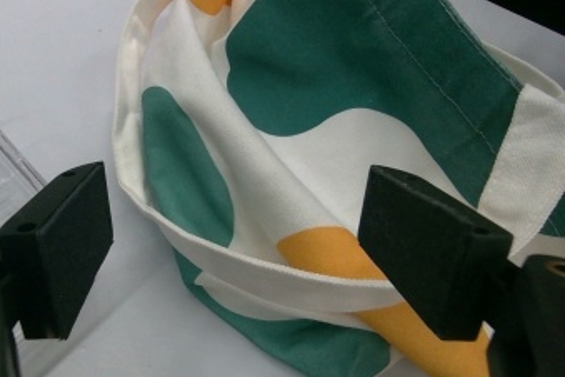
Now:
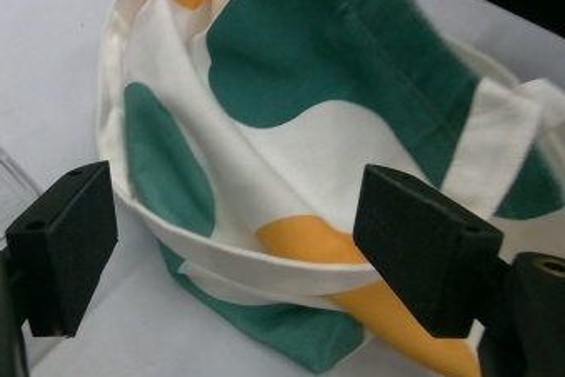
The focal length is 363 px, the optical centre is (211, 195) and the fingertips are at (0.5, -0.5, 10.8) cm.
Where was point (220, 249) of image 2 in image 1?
[238, 259]
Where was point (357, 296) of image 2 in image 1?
[385, 314]
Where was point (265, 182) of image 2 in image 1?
[288, 191]
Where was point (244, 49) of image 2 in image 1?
[264, 55]
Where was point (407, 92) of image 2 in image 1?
[439, 100]
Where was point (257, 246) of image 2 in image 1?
[278, 258]
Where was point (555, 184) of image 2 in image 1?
out of view
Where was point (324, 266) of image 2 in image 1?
[351, 281]
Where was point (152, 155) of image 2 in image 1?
[169, 161]
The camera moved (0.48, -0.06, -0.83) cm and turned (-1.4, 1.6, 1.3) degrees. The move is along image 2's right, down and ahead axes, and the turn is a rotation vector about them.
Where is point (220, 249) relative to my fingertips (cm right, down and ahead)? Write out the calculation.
Same point in image 1: (238, 259)
Lens distortion: small
Corrected for the turn = (238, 259) rotated by (1.4, -1.6, -1.3) degrees = (229, 249)
Parallax in x = 229 - 220 = 9 px, too small to triangulate
Depth by eye: about 16.3 cm
Right of the camera = (x - centre x) * depth / focal length = (220 - 211) * 16.3 / 363 = 0.4 cm
Down from the camera = (y - centre y) * depth / focal length = (249 - 195) * 16.3 / 363 = 2.4 cm
From the fingertips = (right, down, depth) - fingertips = (0.4, 2.4, 16.3) - (0.5, -0.5, 10.8) = (-0.1, 2.9, 5.5) cm
Would the fingertips close on that exact spot? no
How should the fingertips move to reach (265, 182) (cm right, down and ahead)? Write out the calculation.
Same point in image 1: (288, 191)
Lens distortion: small
Corrected for the turn = (288, 191) rotated by (1.4, -1.6, -1.3) degrees = (277, 181)
Parallax in x = 277 - 265 = 12 px
Pixels from centre = 277 - 211 = 66 px
Depth = (focal length * move right - pixels from centre * move ahead) / parallax = (363 * 0.48 - 66 * (-0.83)) / 12 = (174.24 - (-54.78)) / 12 = 229.02 / 12 = 19.1 cm
Right of the camera = (x - centre x) * depth / focal length = (265 - 211) * 19.1 / 363 = 2.8 cm
Down from the camera = (y - centre y) * depth / focal length = (182 - 195) * 19.1 / 363 = -0.7 cm
From the fingertips = (right, down, depth) - fingertips = (2.8, -0.7, 19.1) - (0.5, -0.5, 10.8) = (2.3, -0.2, 8.3) cm
Would the fingertips close on that exact spot? no
